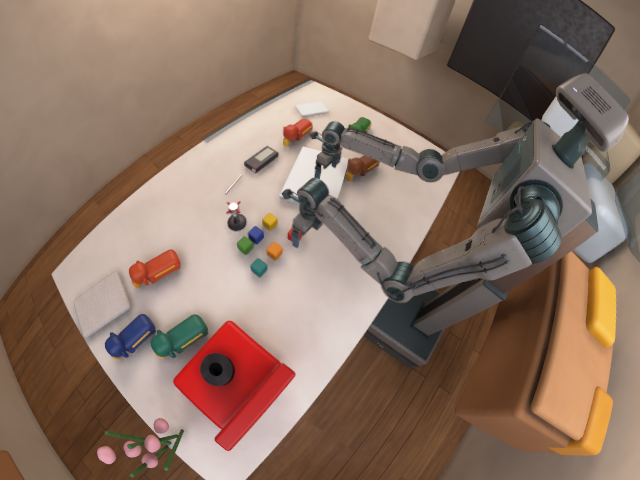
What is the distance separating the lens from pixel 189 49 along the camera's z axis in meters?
1.802

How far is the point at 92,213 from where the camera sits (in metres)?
1.770

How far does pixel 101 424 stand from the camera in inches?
41.64

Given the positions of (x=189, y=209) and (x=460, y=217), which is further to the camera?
(x=460, y=217)

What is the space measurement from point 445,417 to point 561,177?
5.329ft

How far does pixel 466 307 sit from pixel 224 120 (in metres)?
2.599

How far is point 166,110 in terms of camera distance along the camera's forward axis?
6.745 feet

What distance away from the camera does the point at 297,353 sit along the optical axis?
857 mm

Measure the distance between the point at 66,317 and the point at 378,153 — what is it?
2.261 metres

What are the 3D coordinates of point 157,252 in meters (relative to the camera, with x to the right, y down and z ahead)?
(-0.647, 0.050, 0.962)

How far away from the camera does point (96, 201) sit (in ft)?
6.007

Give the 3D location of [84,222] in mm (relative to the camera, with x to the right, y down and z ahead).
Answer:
(-1990, -148, 1719)

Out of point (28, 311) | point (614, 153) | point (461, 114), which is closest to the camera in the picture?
point (614, 153)

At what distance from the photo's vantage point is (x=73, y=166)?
1.522m

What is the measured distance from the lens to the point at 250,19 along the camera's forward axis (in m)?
2.052

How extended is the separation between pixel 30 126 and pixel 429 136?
3.644m

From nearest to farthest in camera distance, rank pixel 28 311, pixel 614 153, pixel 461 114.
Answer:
pixel 614 153
pixel 28 311
pixel 461 114

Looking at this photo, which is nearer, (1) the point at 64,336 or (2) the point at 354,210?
(2) the point at 354,210

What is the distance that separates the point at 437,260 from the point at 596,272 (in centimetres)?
74.6

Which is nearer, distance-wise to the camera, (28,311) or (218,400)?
(218,400)

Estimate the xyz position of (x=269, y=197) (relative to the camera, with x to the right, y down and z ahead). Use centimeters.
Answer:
(-21.7, -18.2, 115.5)

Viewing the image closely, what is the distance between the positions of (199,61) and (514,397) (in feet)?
9.916

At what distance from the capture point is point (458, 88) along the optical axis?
212.0 cm
